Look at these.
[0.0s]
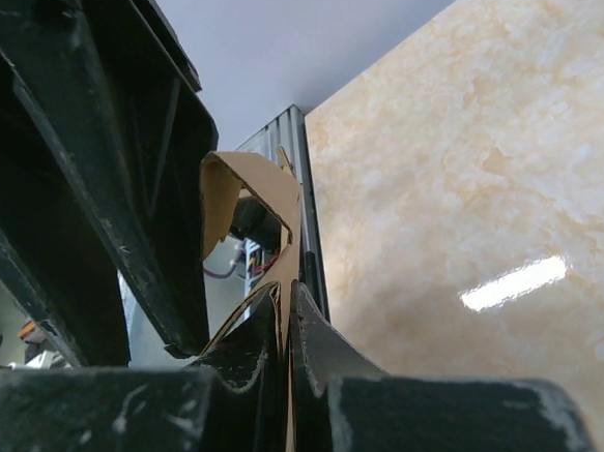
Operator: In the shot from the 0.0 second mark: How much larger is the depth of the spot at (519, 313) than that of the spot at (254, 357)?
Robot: 275 millimeters
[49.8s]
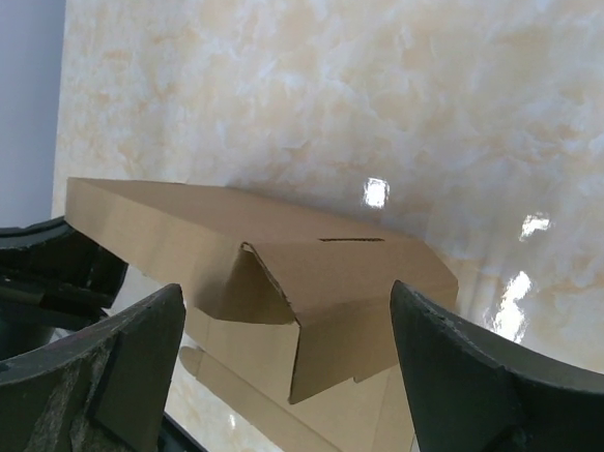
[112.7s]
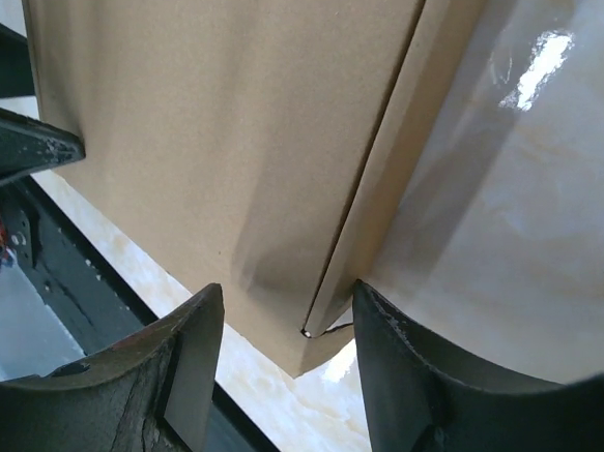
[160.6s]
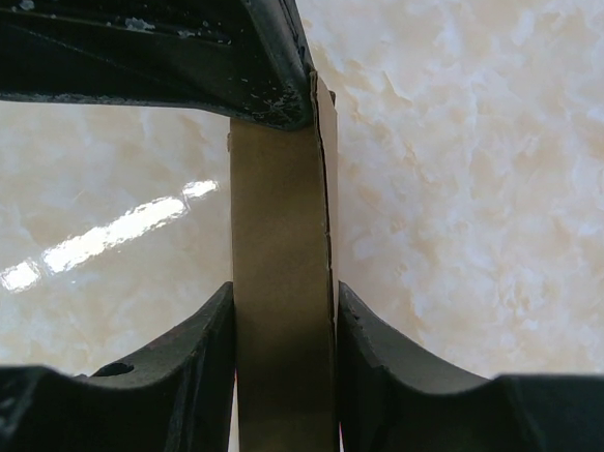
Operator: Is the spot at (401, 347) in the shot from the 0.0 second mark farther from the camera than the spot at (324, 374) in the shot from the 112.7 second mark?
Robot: yes
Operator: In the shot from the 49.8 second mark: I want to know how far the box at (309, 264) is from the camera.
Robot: 164 millimeters
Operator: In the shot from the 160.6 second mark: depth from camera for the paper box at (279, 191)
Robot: 117 millimeters
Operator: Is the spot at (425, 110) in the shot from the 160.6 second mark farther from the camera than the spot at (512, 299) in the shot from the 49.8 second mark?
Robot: yes
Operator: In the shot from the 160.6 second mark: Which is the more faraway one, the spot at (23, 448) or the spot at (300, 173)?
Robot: the spot at (300, 173)
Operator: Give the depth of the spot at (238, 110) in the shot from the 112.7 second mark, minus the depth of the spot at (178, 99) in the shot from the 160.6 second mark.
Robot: 35 millimeters
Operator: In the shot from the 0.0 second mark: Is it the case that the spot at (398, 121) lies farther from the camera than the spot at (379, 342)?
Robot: yes
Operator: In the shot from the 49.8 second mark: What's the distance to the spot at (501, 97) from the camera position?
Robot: 228 millimeters
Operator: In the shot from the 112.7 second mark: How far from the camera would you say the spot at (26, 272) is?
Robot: 414 millimeters
